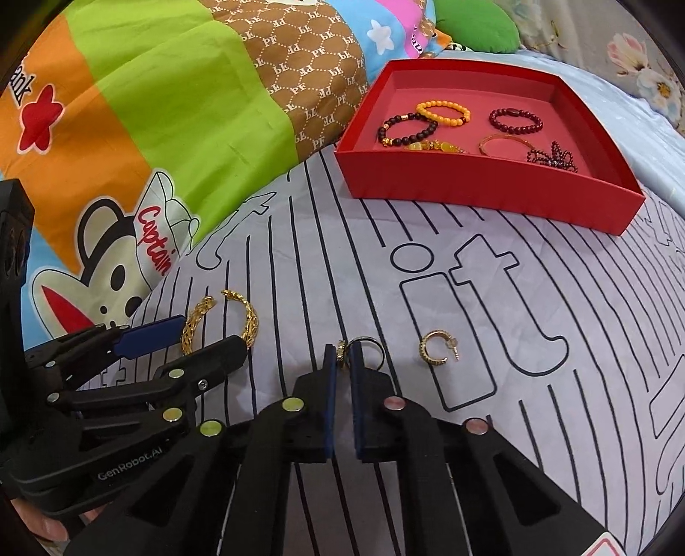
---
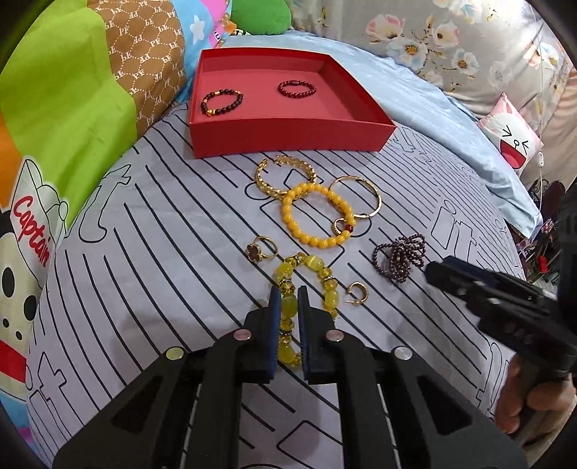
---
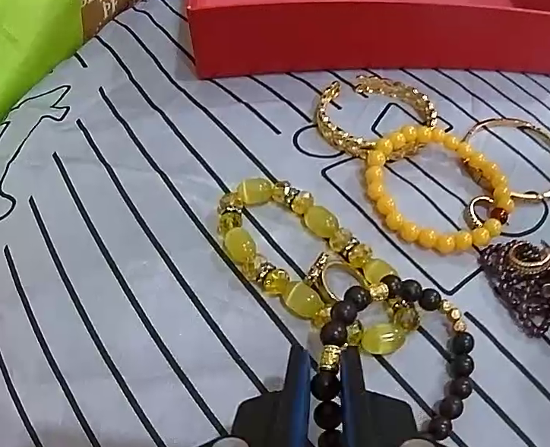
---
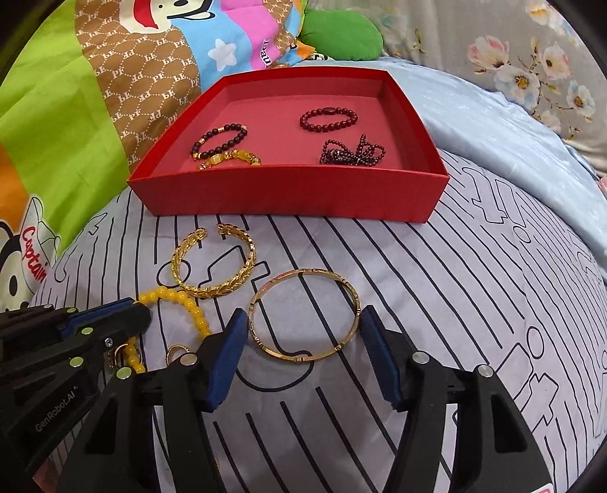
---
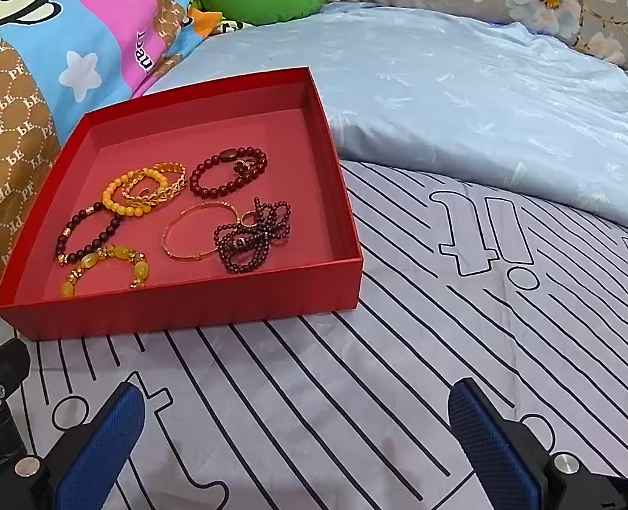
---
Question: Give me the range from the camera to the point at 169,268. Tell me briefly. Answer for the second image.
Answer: Looks like 142 millimetres.

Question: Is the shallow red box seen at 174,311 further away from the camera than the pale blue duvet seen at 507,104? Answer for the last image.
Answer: no

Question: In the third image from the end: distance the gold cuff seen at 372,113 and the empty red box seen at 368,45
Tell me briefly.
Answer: approx 41 millimetres

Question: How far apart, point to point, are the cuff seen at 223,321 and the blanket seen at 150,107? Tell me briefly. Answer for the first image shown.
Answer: Around 222 millimetres.

